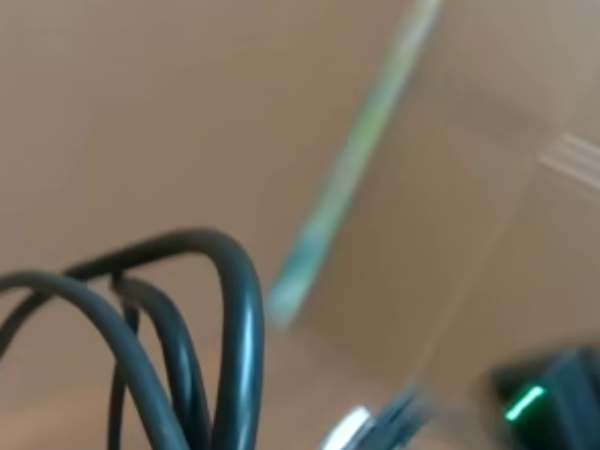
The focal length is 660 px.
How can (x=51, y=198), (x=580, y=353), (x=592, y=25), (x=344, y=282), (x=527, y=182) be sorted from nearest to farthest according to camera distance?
(x=580, y=353)
(x=51, y=198)
(x=592, y=25)
(x=527, y=182)
(x=344, y=282)

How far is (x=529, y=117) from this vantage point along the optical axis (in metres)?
0.885

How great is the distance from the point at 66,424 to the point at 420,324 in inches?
20.79

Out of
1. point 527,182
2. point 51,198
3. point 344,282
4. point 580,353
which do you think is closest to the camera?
point 580,353

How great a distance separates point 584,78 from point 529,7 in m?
0.113

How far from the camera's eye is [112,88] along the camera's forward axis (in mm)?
574

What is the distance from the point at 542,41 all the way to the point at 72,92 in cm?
59.7

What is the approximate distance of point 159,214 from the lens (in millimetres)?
718

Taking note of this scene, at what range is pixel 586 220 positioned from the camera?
0.859 metres

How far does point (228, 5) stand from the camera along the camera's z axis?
633 mm

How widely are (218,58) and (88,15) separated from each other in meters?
0.170

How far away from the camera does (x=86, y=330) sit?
71.8cm

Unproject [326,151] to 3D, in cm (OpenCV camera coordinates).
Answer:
(3.4, -10.1, 94.0)

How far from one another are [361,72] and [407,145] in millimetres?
139

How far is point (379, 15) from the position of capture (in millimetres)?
855

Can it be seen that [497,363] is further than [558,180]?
Yes

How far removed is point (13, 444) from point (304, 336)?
530 mm

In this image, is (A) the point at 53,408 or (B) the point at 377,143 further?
(B) the point at 377,143

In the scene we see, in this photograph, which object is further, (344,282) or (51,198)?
(344,282)

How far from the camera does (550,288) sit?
0.889 meters

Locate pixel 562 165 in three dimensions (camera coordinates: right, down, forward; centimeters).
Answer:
(32.2, -7.2, 86.9)

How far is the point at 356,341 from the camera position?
41.34 inches

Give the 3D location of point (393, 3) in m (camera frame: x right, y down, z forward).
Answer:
(0.115, -0.279, 0.867)
